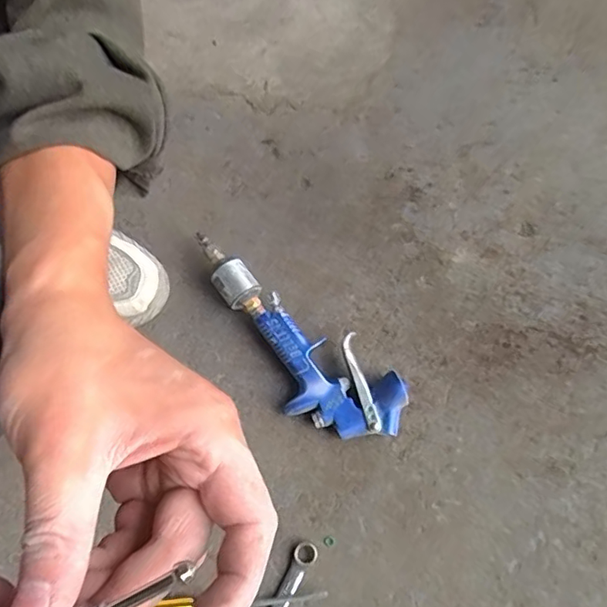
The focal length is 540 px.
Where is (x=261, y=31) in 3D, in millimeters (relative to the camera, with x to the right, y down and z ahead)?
(-55, -349, 727)

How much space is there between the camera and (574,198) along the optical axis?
0.64 meters

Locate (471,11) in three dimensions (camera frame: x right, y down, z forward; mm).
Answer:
(219, -377, 735)

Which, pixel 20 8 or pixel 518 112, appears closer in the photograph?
pixel 20 8

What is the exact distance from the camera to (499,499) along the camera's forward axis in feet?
1.67

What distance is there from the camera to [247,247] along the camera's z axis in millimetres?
605

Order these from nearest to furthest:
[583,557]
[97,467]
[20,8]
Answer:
[97,467]
[20,8]
[583,557]

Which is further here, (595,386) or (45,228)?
(595,386)

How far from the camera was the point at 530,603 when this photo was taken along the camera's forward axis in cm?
47.3

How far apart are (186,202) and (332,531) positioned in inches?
15.43

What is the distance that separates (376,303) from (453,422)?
0.490ft

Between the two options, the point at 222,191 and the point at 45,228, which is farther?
the point at 222,191

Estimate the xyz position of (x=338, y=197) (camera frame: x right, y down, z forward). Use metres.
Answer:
(0.041, -0.121, 0.635)

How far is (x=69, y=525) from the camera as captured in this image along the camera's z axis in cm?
16.2

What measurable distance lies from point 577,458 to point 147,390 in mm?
486

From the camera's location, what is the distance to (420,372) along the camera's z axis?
1.824 feet

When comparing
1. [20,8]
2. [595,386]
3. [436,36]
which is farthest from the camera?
[436,36]

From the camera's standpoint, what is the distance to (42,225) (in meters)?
0.22

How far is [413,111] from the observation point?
2.224 ft

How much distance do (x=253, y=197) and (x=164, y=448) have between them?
480 millimetres

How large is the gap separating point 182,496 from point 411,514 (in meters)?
0.37

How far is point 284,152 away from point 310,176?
4.3 centimetres

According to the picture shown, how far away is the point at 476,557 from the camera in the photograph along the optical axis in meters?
0.49
